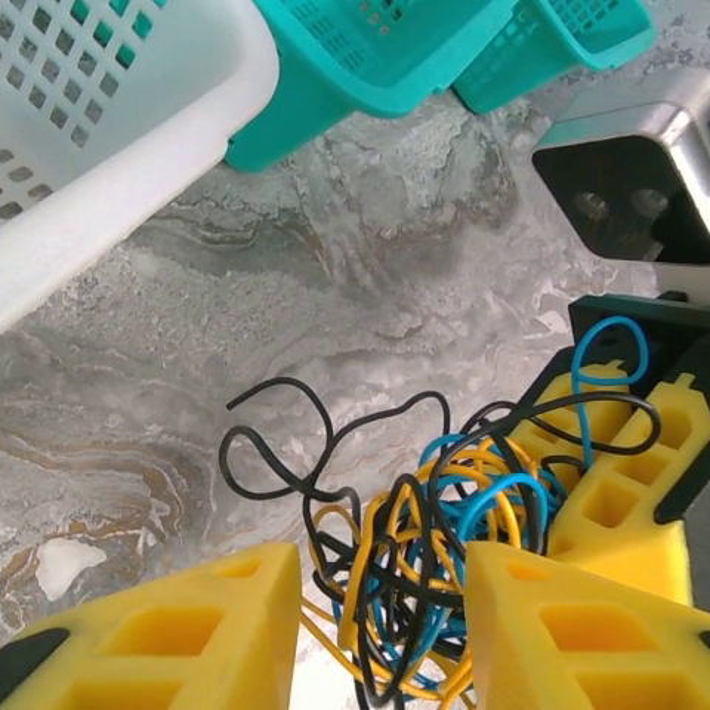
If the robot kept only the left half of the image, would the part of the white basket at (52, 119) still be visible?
Yes
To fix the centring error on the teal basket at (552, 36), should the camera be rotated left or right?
Right
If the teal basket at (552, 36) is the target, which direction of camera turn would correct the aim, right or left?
Right
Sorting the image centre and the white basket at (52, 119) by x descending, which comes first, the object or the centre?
The centre
